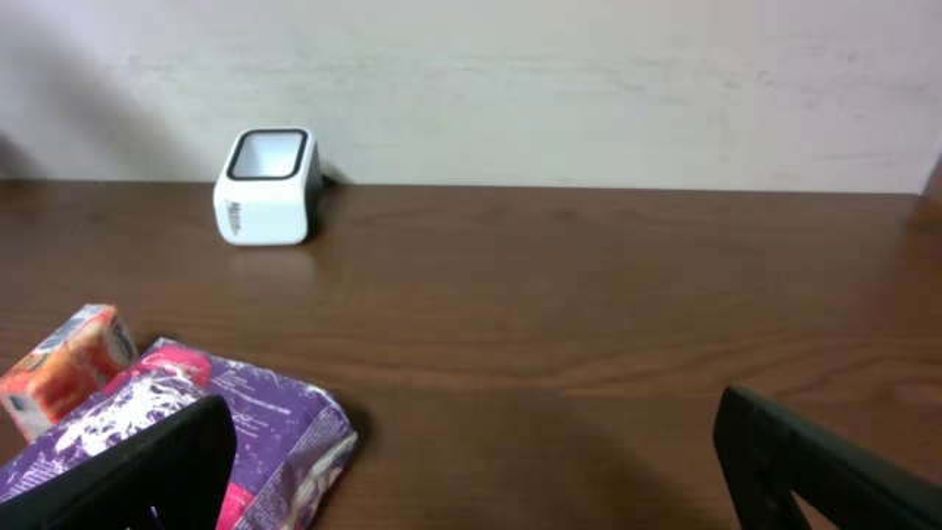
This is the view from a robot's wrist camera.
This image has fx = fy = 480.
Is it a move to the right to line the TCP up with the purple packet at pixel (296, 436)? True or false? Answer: false
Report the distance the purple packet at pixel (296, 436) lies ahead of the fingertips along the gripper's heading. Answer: 9.5 cm more.
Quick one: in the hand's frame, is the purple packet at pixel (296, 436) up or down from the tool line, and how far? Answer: Move the gripper 9.3 cm down.
